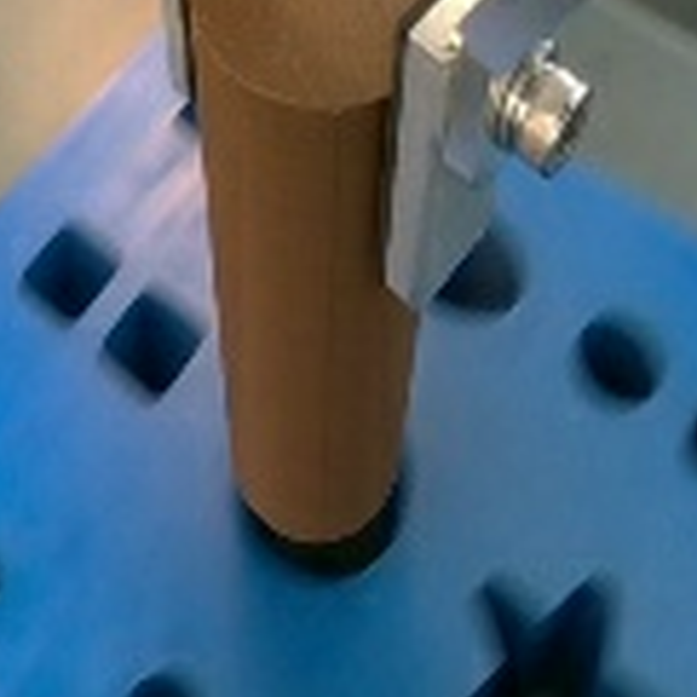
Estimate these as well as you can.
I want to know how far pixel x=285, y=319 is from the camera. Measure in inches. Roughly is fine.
It's about 6 inches away.

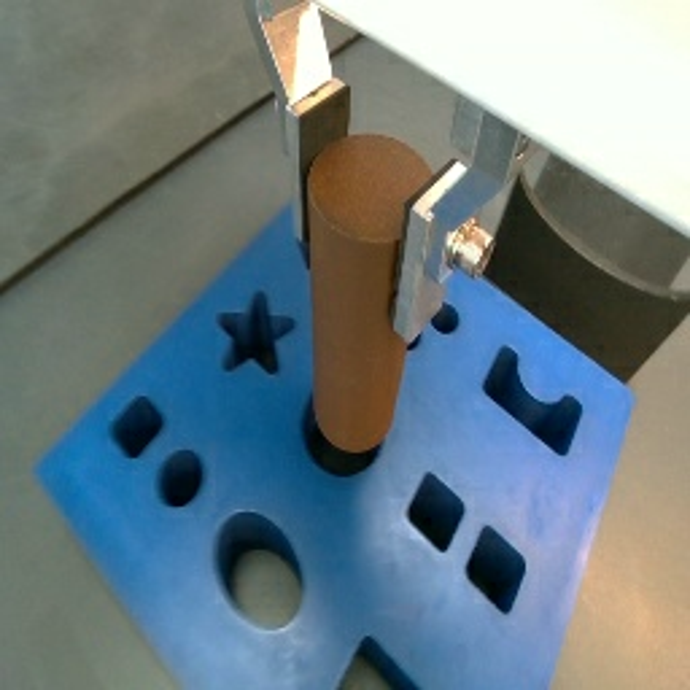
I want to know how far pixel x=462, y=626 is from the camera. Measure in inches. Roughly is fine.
It's about 7 inches away.

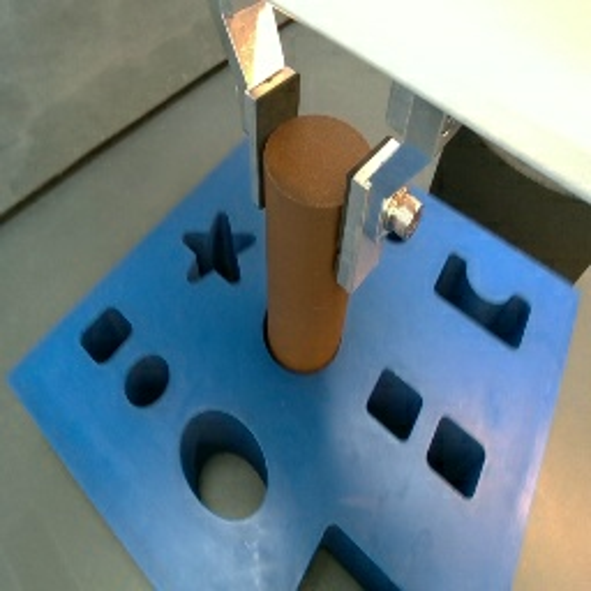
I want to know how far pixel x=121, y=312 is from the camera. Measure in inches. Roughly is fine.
It's about 8 inches away.

